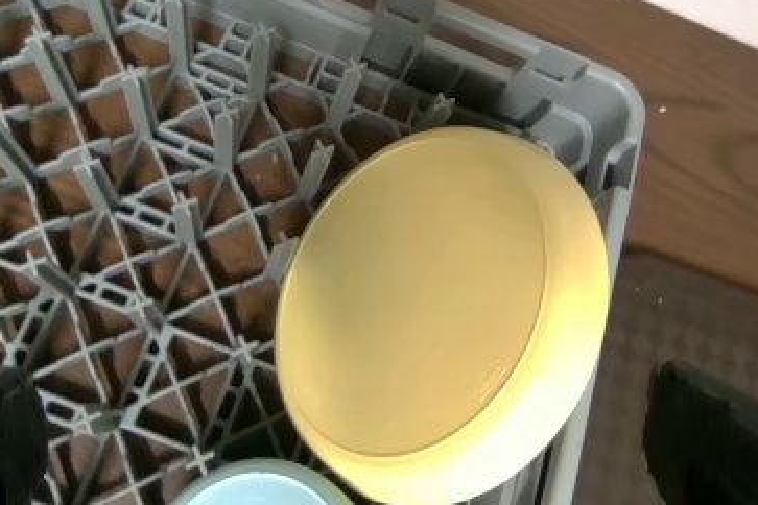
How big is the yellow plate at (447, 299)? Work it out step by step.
True size ≈ 17.3 cm
Edges: (361, 492), (524, 139)
Size in pixels = sqrt((524 - 361)^2 + (492 - 139)^2) = 389 px
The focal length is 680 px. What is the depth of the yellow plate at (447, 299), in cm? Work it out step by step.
Distance = focal length * true size / size in pixels = 680 * 17.3 / 389 = 30.2 cm
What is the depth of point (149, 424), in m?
0.376
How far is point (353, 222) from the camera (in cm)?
36.3
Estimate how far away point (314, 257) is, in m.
0.371
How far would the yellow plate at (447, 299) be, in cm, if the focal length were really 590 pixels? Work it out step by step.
Distance = focal length * true size / size in pixels = 590 * 17.3 / 389 = 26.2 cm
